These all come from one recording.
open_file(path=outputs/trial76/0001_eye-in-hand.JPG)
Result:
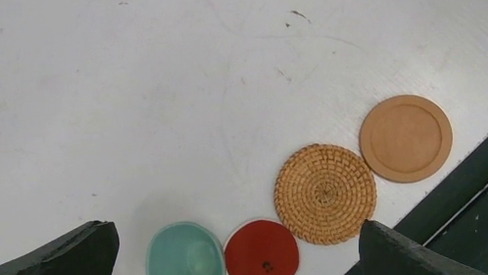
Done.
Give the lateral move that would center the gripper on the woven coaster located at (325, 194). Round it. 9 cm right
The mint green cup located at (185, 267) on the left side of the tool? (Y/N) Y
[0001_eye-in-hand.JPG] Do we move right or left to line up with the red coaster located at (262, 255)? right
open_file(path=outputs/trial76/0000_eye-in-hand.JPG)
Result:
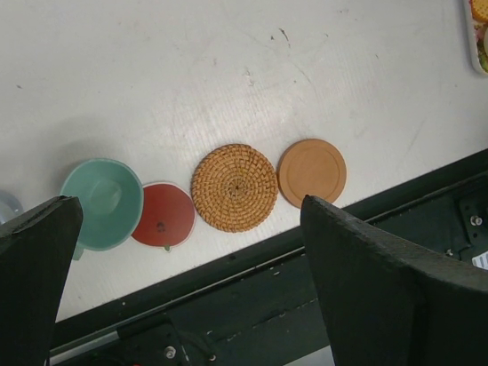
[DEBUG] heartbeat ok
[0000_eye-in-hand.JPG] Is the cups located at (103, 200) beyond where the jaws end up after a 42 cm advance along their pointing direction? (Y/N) N
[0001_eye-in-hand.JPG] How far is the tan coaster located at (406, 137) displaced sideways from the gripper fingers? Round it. 17 cm right
